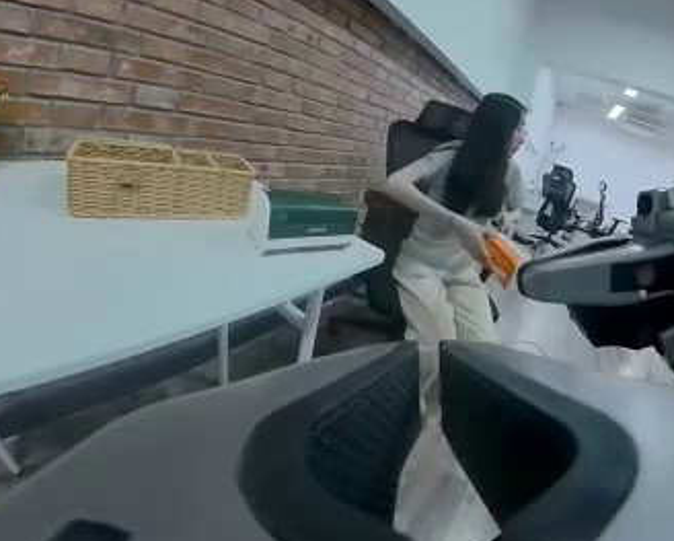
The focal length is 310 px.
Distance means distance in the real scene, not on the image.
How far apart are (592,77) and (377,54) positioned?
2.39 m

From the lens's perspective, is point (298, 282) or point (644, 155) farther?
point (644, 155)

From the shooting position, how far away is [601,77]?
5.678 ft

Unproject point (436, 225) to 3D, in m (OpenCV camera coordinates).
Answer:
(0.332, -0.147, 1.008)

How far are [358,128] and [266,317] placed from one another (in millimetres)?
923

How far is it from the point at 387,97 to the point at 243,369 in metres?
1.33

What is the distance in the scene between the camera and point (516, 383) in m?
0.07

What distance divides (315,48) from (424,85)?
0.84 m

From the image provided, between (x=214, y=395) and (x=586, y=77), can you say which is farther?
(x=586, y=77)

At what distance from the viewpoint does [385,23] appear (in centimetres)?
103.5

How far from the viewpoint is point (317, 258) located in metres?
0.52

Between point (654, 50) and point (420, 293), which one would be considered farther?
point (654, 50)

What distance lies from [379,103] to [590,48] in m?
2.45

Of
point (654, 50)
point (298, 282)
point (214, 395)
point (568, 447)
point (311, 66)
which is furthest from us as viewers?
point (654, 50)

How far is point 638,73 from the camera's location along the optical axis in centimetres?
149.0

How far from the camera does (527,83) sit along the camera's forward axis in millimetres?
2209

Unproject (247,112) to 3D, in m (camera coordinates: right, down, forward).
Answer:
(-0.293, -0.459, 0.883)

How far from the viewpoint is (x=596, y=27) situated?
62.70 inches

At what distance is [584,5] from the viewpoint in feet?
5.21

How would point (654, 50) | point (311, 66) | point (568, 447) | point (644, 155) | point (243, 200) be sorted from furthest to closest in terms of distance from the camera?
point (644, 155) → point (654, 50) → point (311, 66) → point (243, 200) → point (568, 447)

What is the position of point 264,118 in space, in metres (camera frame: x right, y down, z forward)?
(-0.252, -0.466, 0.933)

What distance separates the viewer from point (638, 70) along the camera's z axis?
148.2cm

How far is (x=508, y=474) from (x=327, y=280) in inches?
16.14
